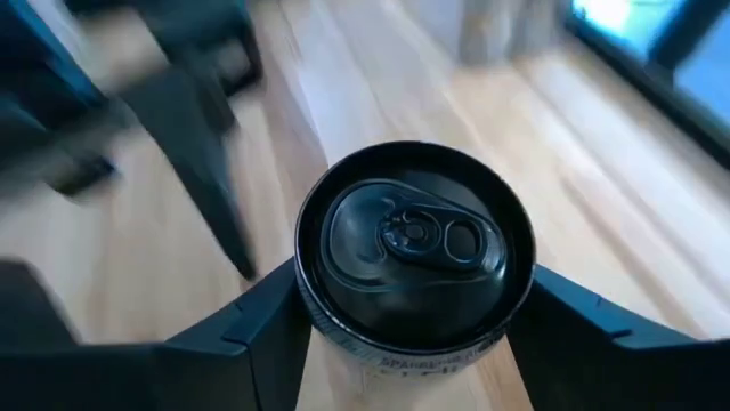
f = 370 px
- What's the grasp width for the black-topped can at (416, 243) in cm?
- The black-topped can at (416, 243): about 5.7 cm.
- how far away is the black-topped can at (416, 243) from the camera in this shot
[cm]
- About 9.0 cm.
